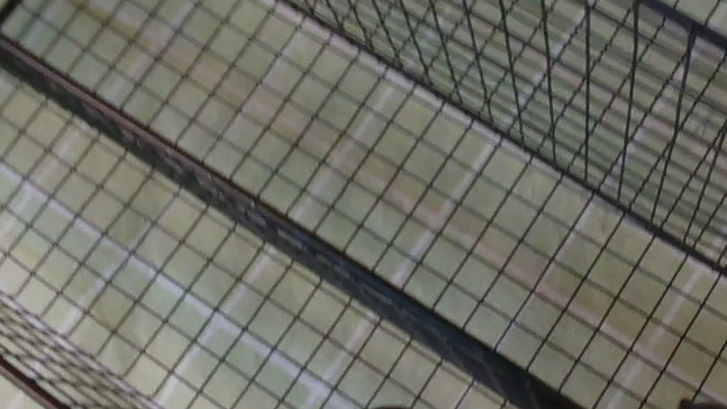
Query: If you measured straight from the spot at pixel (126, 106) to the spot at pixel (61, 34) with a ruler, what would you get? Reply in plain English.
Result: The distance of the spot at pixel (126, 106) from the spot at pixel (61, 34) is about 0.050 m.
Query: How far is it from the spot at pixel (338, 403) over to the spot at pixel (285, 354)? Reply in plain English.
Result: The segment joining the spot at pixel (338, 403) and the spot at pixel (285, 354) has a length of 0.029 m.
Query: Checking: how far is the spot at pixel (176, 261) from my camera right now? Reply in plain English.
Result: By my estimate, the spot at pixel (176, 261) is 0.430 m from the camera.
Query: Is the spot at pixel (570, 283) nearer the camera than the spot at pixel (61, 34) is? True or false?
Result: True.
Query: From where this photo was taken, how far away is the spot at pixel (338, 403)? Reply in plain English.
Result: Relative to the camera, the spot at pixel (338, 403) sits at a depth of 0.396 m.
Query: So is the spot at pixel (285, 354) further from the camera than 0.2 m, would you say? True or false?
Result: True.
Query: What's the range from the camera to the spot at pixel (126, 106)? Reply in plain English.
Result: Along the camera's viewing axis, the spot at pixel (126, 106) is 0.457 m out.
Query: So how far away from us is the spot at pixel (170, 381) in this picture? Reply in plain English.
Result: The spot at pixel (170, 381) appears at a camera distance of 0.416 m.
